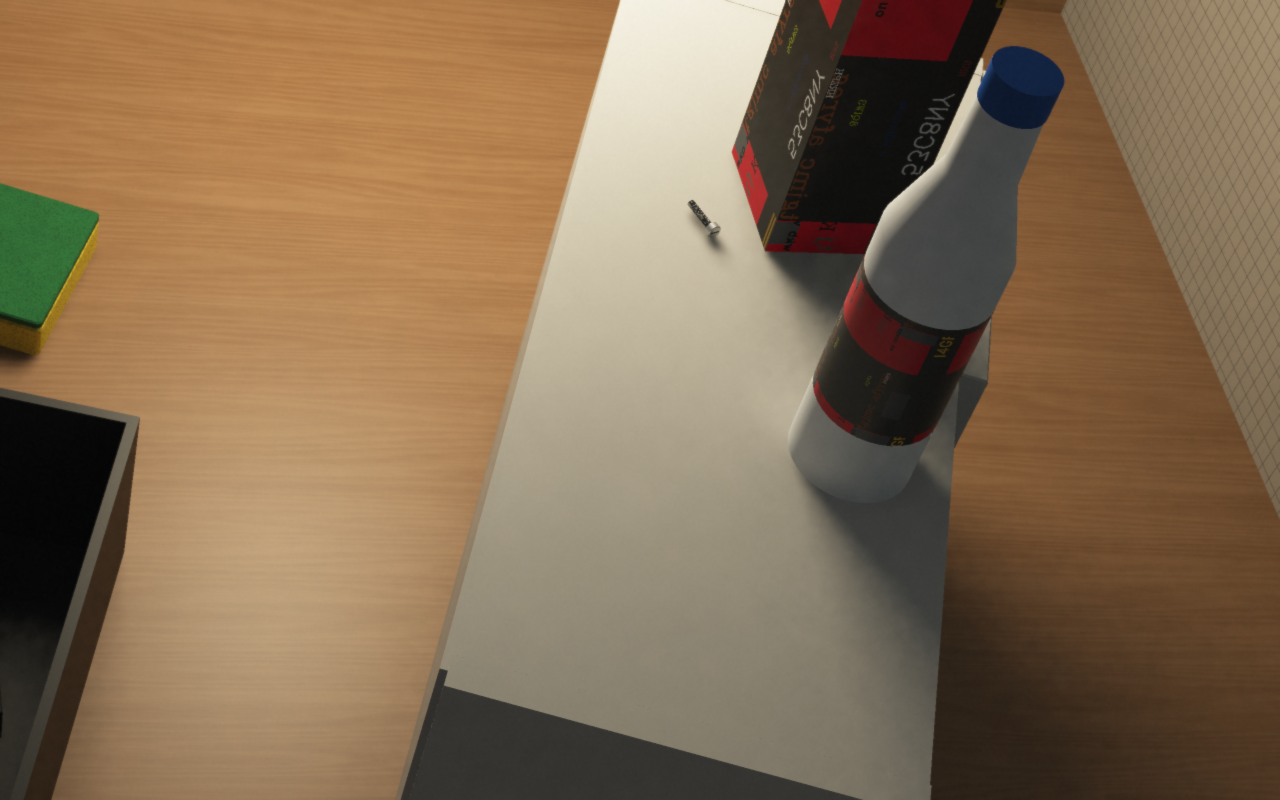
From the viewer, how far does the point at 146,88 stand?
1.586 metres

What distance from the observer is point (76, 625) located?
1.126 metres

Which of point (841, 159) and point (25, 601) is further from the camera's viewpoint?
point (25, 601)

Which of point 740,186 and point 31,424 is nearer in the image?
point 740,186

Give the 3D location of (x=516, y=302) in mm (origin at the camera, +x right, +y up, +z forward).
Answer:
(-84, 67, 1530)

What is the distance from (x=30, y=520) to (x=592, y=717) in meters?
0.509

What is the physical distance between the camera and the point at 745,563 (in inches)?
38.61

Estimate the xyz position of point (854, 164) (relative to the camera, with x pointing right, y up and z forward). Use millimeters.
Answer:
(104, 114, 1087)

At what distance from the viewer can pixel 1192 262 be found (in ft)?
5.563

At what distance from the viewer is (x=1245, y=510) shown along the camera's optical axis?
61.56 inches

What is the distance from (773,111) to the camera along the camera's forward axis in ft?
3.645

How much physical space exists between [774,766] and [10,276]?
2.280 feet

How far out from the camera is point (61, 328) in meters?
1.416

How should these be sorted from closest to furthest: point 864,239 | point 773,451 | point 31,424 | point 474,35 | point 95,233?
point 773,451 → point 864,239 → point 31,424 → point 95,233 → point 474,35

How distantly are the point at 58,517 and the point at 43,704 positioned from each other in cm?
21.3

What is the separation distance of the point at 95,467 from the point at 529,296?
15.03 inches

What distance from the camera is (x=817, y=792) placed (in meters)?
0.911
